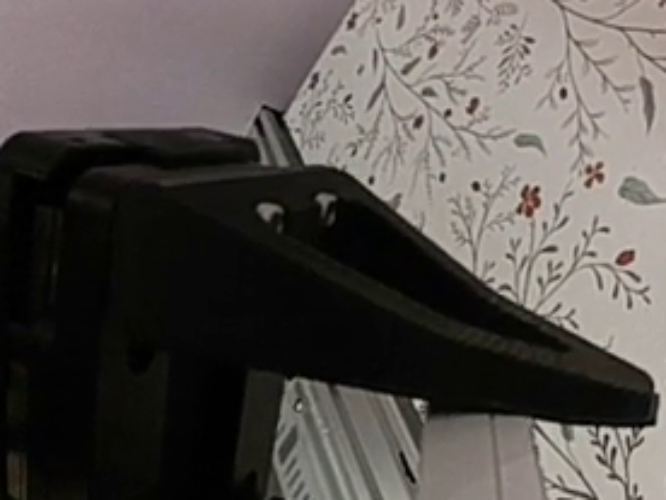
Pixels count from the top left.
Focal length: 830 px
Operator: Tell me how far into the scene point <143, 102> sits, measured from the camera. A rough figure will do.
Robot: 31 inches
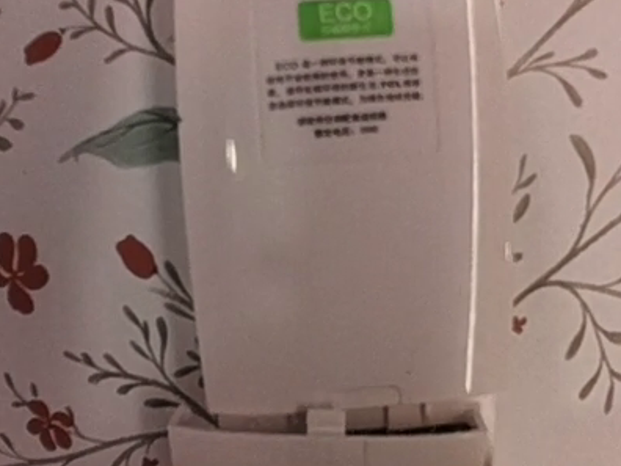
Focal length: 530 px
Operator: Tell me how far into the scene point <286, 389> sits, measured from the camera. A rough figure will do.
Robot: 3 inches
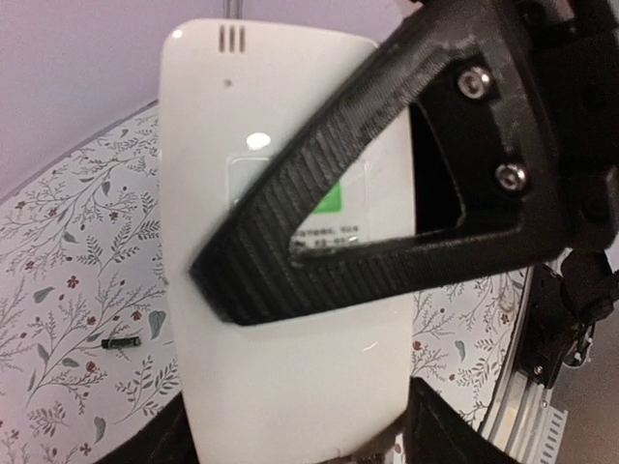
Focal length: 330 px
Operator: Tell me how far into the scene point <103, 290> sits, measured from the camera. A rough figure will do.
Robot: 13 inches
